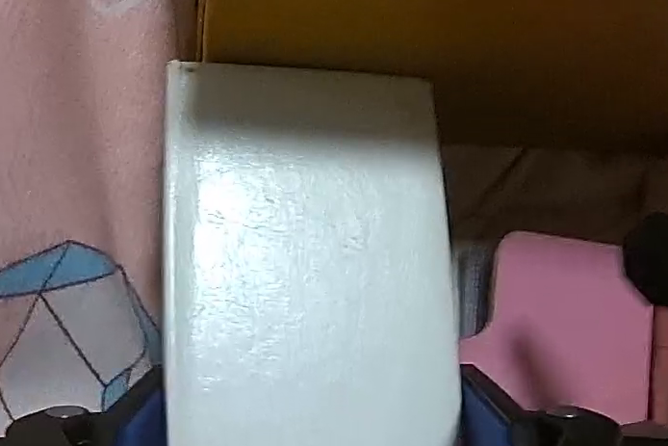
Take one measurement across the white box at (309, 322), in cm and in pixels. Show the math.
Physical size ≈ 5.3 cm
Opposite edges: (164, 323), (455, 321)
Apparent size = √((455 - 164)² + (323 - 321)²) = 291 px
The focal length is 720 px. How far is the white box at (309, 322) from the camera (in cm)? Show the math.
Depth = focal length × physical size / apparent size = 720 × 5.3 / 291 = 13.1 cm
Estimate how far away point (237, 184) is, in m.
0.131
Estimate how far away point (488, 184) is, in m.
0.187
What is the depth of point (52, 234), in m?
0.138
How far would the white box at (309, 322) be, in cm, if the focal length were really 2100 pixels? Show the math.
Depth = focal length × physical size / apparent size = 2100 × 5.3 / 291 = 38.2 cm
